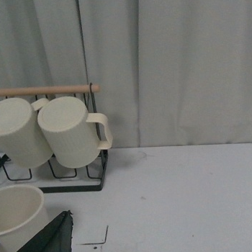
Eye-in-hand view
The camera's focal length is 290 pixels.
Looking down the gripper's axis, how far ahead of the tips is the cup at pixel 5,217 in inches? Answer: Only counting the approach direction, the cup at pixel 5,217 is forward of the fingertip plane by 8.9 inches.
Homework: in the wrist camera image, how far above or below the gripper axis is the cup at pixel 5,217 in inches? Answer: Seen from the wrist camera, the cup at pixel 5,217 sits off the gripper axis vertically, at 8.7 inches down.
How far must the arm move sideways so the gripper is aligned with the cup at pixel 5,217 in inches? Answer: Relative to the jaws, the side-to-side position of the cup at pixel 5,217 is 8.8 inches left.
